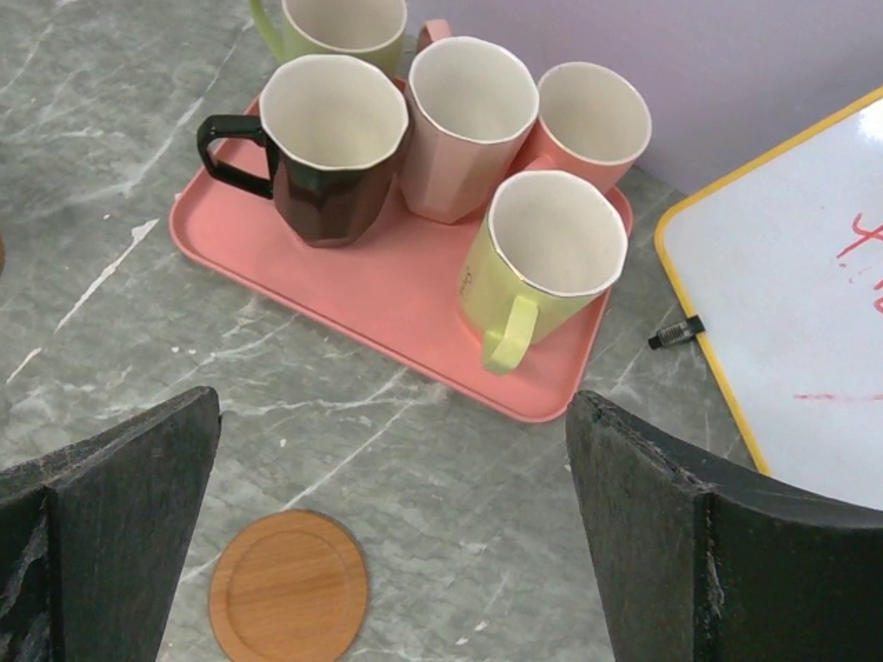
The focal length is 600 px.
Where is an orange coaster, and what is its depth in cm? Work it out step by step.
Position in the image: (289, 589)
Opposite edges: (211, 586), (367, 586)
Size in the image = 367 - 211 = 156 px
Physical size ≈ 8.8 cm
Depth = focal length * physical size / size in the image = 600 * 8.8 / 156 = 33.8 cm
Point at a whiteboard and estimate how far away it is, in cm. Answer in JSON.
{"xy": [824, 251], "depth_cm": 38.0}
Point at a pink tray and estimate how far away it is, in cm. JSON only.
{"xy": [373, 288], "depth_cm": 42.6}
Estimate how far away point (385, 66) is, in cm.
39.2
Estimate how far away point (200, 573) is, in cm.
34.4
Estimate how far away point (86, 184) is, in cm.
41.8
